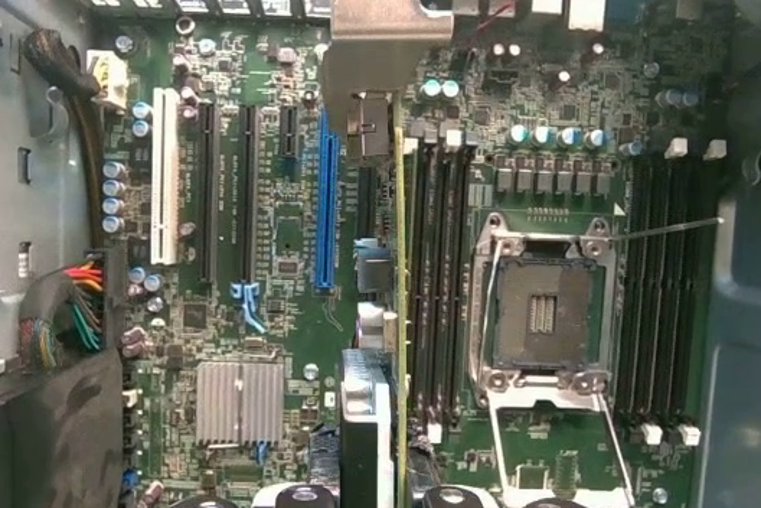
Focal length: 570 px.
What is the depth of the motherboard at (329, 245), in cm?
30.1
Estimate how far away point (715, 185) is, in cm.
29.4
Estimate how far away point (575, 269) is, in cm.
29.8
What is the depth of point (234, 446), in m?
0.298
